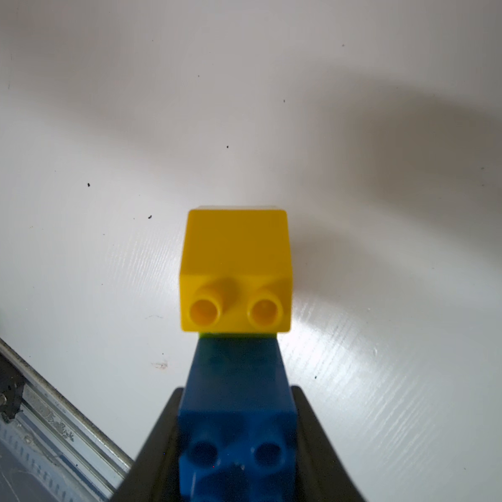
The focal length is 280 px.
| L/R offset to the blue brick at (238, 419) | left 0.3 centimeters |
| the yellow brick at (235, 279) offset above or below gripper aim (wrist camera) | up 4.2 centimeters |
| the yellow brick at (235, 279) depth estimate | 8.5 centimeters |
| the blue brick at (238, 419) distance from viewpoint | 7.1 centimeters |
